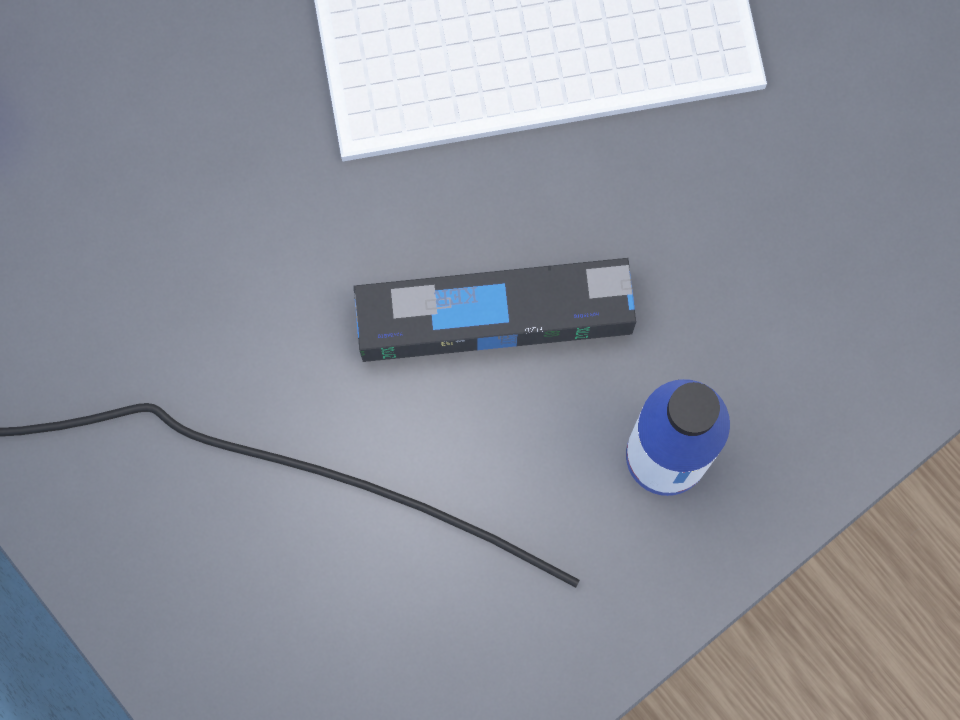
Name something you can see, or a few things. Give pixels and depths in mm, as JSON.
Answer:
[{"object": "keyboard", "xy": [522, 64], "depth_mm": 1344}]

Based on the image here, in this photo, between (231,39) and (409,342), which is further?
(231,39)

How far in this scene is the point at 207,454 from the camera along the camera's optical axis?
130.4 cm

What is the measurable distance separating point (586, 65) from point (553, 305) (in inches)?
7.16

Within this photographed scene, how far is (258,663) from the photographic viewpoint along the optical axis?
1275 mm

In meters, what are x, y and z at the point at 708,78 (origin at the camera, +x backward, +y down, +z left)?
(-1.341, -0.196, -0.159)

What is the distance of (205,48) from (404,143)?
161 millimetres

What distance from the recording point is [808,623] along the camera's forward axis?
2.22 metres

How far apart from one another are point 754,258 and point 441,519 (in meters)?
0.28

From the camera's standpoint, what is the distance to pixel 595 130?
1351 millimetres

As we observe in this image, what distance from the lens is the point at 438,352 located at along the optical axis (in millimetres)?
1312

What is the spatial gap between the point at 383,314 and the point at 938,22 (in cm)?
45.0

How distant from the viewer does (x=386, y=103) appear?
52.68 inches

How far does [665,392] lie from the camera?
117.0cm

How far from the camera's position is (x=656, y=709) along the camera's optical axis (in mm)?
2199

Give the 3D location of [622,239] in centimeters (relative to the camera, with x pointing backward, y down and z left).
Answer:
(-133.5, -8.3, -9.9)
